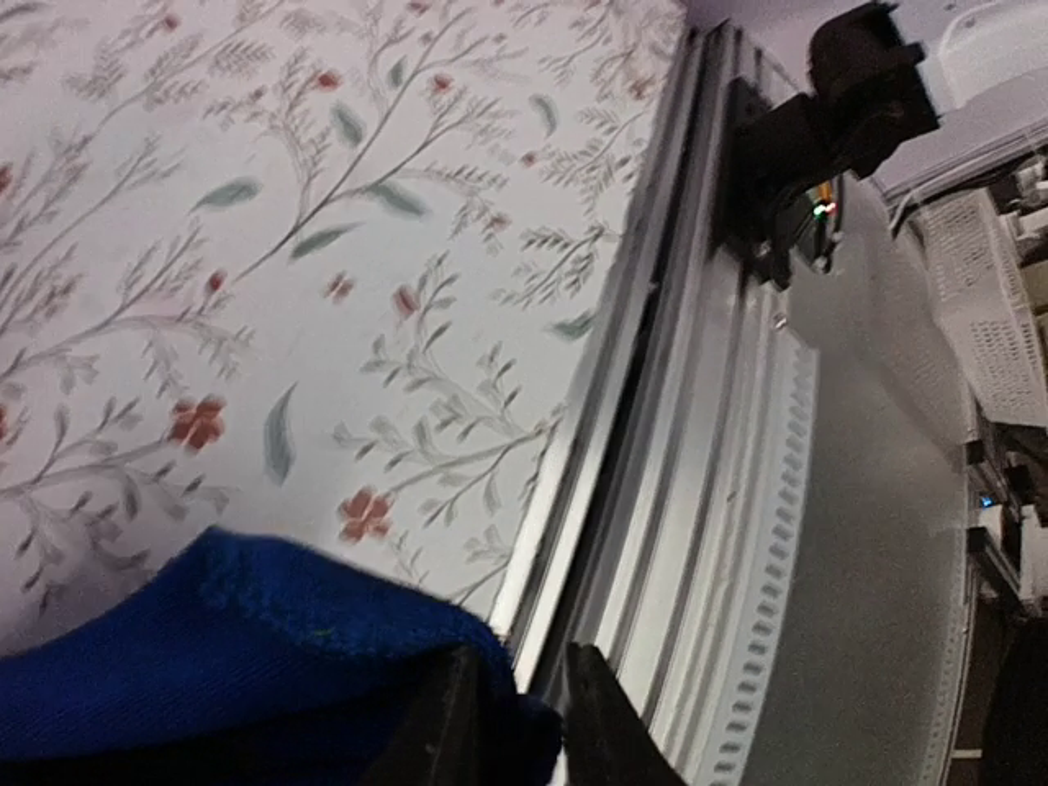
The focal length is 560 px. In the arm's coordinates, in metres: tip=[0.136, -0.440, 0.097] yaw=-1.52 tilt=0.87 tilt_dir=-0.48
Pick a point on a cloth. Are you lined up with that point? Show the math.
Cloth: pixel (267, 654)
Spot straight below the gripper: (377, 609)
Gap right in the picture ≈ -0.044 m
Gap up in the picture ≈ 0.002 m
Picture right, in the arm's axes = (cos(yaw), sin(yaw)) = (cos(-1.52), sin(-1.52)) = (0.051, -0.999)
Picture up, in the arm's axes = (-sin(yaw), cos(yaw)) = (0.999, 0.051)
Move = gap right × picture right + gap up × picture up = -0.044 × (0.051, -0.999) + 0.002 × (0.999, 0.051) = (0.000, 0.044) m
Target = tip + move = (0.136, -0.440) + (0.000, 0.044) = (0.136, -0.396) m
Length of the move = √(0.000² + 0.044²) = 0.044 m
Lined up (within 0.02 m)? 0.044 ≥ 0.02, so no
